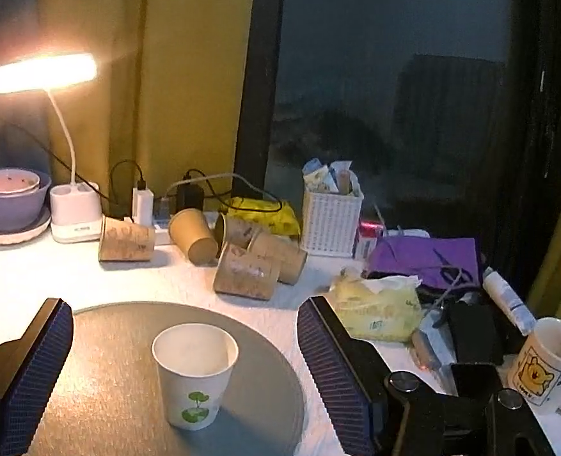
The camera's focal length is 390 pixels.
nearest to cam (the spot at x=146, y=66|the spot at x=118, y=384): spot at x=118, y=384
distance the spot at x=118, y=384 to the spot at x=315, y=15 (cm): 71.8
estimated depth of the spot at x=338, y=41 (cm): 74.3
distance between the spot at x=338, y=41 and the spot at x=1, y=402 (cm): 82.0
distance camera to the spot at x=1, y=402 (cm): 5.9
